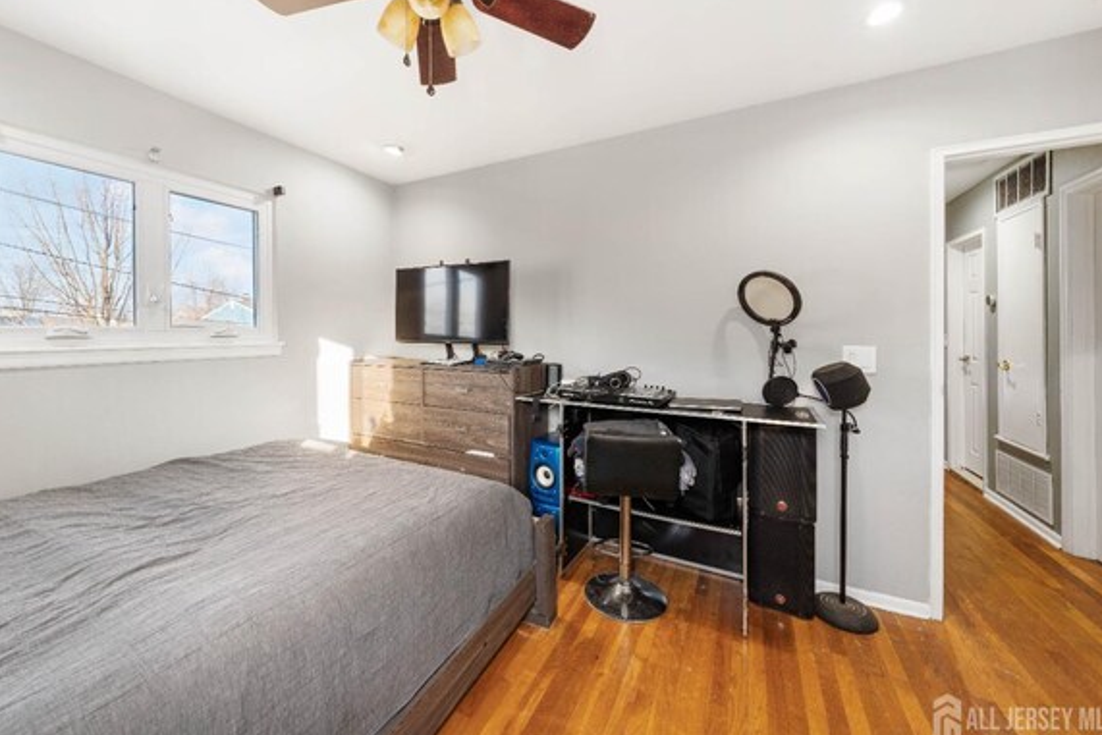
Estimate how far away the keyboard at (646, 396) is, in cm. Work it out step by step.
Opposite edges: (612, 394), (674, 398)
Actual span ≈ 32.5 cm
Span in the image = √((674 − 612)² + (398 − 394)²) = 62 px
Focal length ≈ 450 px
Distance = focal length × actual span / span in the image = 450 × 32.5 / 62 = 235.9 cm
